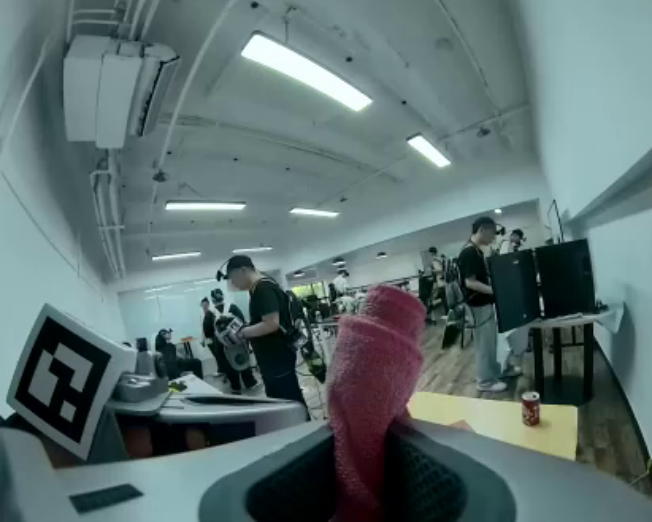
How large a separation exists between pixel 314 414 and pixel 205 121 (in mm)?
3537

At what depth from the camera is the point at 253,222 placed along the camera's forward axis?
6436 mm

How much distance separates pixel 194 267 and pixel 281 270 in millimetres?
2217

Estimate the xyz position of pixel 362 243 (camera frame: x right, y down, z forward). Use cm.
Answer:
(90.2, -44.8, 594.9)

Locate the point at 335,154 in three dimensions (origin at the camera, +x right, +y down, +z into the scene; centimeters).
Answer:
(13.0, -182.2, 400.7)

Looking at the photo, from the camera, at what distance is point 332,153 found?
12.999 feet

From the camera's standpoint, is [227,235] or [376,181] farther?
[227,235]

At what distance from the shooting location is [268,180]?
15.323ft

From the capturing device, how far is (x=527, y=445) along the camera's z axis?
36.1 centimetres

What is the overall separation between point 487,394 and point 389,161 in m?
4.216

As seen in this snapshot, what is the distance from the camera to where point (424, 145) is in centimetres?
300.5

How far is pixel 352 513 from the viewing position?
0.067 meters

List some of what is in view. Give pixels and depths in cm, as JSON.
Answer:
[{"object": "cloth", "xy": [365, 452], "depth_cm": 7.7}]

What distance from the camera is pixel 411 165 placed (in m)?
4.667

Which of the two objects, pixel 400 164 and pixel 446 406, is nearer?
pixel 446 406

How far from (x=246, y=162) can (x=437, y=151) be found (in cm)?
301.5

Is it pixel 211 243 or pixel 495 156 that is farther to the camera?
pixel 211 243

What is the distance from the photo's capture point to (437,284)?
4.851 metres
